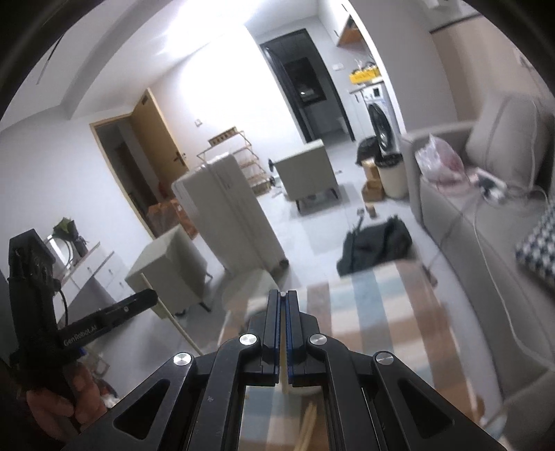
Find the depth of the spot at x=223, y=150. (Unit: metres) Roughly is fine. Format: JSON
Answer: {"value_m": 2.5}
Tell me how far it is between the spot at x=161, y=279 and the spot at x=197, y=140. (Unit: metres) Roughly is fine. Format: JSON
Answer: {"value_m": 2.3}
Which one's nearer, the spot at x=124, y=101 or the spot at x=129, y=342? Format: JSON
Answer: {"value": "spot at x=129, y=342"}
